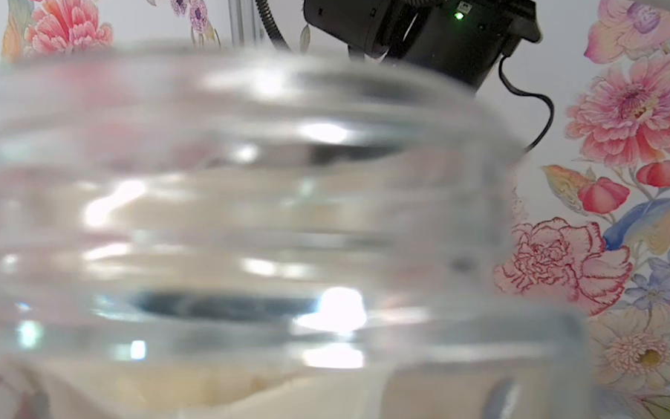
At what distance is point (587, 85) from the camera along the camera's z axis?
668mm

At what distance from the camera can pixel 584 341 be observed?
0.736m

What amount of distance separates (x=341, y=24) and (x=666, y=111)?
0.437 metres

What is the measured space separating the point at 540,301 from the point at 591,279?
6.0cm

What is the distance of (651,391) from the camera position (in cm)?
72.0

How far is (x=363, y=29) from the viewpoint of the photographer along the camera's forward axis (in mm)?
347

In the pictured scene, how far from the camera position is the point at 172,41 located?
0.687m

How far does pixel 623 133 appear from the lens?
0.666 m

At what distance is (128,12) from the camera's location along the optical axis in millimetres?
618

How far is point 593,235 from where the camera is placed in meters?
0.704

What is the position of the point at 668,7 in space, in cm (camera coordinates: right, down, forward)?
(14.9, -8.6, 30.7)

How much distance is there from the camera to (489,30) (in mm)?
330

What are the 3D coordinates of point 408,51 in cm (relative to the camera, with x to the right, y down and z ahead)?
(3.9, -8.8, 34.5)

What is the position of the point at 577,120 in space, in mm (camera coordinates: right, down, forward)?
(255, -86, 680)
